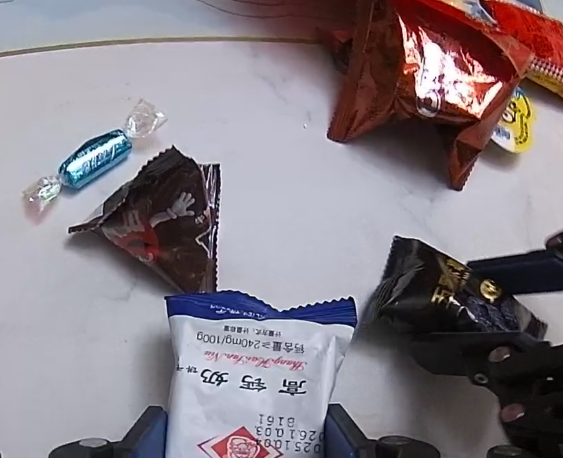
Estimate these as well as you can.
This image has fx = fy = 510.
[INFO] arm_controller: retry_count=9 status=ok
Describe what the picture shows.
Several wrapped sweets and snack packets lie on a pale surface, with dark gripper parts visible at the bottom and right edges.
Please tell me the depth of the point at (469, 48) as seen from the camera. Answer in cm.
23.5 centimetres.
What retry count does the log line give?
The log line gives a retry count of 9.
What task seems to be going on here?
A gripper seems to be picking up wrapped snacks and sweets from a white surface.
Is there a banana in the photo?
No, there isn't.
